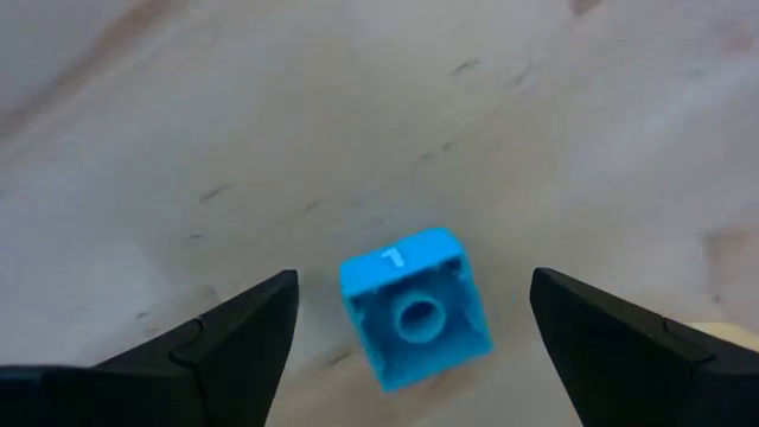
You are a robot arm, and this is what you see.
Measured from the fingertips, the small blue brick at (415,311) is one centimetre away.
